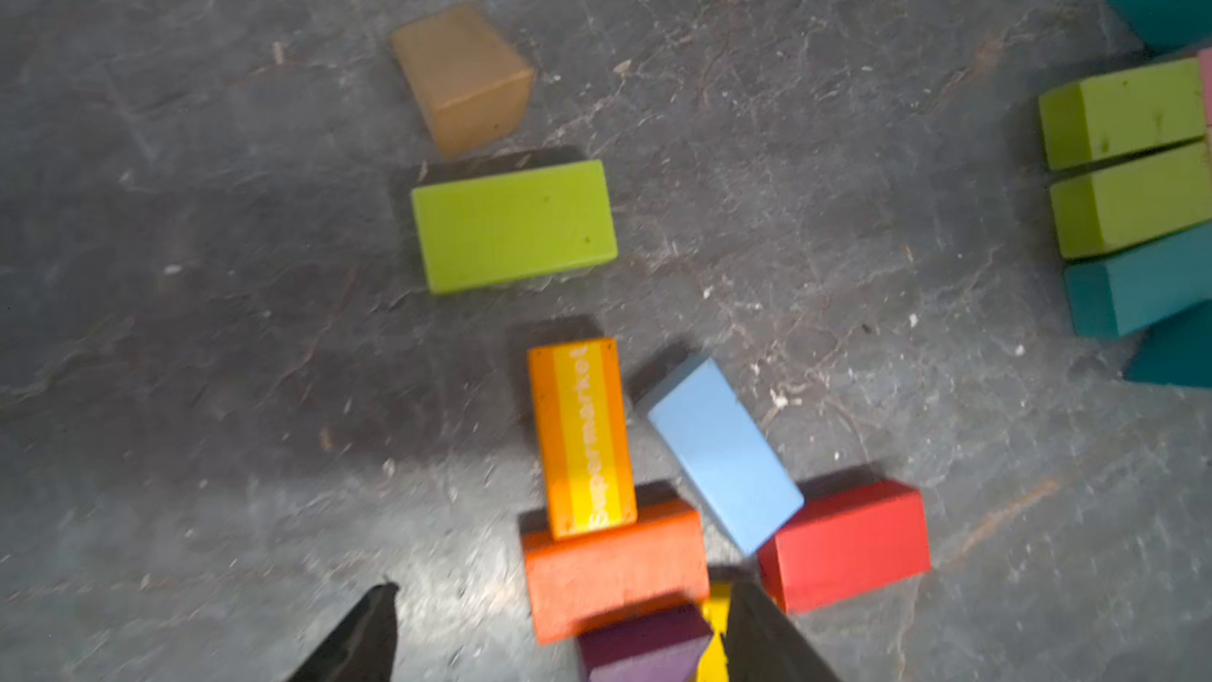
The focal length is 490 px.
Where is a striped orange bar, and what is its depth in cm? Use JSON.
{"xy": [583, 439], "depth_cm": 15.8}
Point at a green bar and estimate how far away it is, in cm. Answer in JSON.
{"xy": [513, 224], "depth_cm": 15.2}
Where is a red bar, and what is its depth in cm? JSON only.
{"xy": [848, 545], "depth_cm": 17.7}
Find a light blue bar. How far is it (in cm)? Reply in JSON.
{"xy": [722, 450], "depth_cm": 16.7}
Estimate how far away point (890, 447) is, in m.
0.196
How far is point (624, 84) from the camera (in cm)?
17.2
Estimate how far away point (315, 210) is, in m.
0.156
